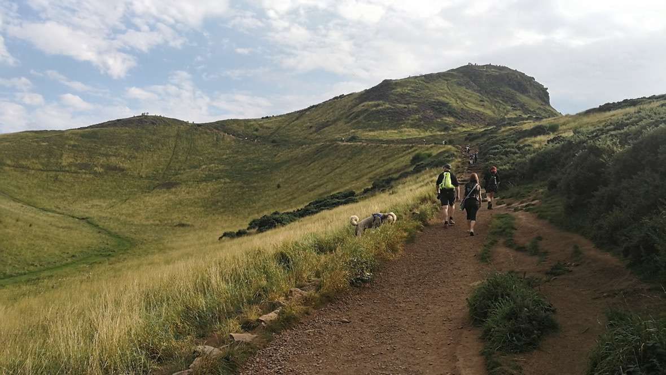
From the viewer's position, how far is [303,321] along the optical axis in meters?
5.84

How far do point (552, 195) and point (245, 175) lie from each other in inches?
2405

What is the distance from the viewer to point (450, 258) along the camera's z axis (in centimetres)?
863

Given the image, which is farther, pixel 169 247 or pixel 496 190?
pixel 169 247

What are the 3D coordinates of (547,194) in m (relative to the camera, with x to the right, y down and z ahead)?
(7.30, 0.25, 12.91)

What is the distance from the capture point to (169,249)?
30.7m

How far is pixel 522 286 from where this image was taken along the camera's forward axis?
534 cm

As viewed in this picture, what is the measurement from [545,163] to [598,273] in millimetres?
12349

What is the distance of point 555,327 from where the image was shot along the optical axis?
14.8 ft

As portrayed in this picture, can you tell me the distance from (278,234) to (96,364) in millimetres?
11034

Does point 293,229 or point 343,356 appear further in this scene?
point 293,229

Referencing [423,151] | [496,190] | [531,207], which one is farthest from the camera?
[423,151]

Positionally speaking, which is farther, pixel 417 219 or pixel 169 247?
pixel 169 247

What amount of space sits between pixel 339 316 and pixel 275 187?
167ft

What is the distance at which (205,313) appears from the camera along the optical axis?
236 inches

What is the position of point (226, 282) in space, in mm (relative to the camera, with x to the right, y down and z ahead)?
(-2074, 1859, 7402)

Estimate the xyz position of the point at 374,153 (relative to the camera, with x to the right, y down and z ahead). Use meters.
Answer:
(6.13, -5.01, 56.16)

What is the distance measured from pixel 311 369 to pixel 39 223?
129 ft

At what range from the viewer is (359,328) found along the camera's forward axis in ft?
18.5

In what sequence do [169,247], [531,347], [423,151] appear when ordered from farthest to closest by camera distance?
1. [423,151]
2. [169,247]
3. [531,347]

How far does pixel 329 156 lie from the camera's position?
62.6 meters

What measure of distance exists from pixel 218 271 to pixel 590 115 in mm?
46822

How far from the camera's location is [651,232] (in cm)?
532
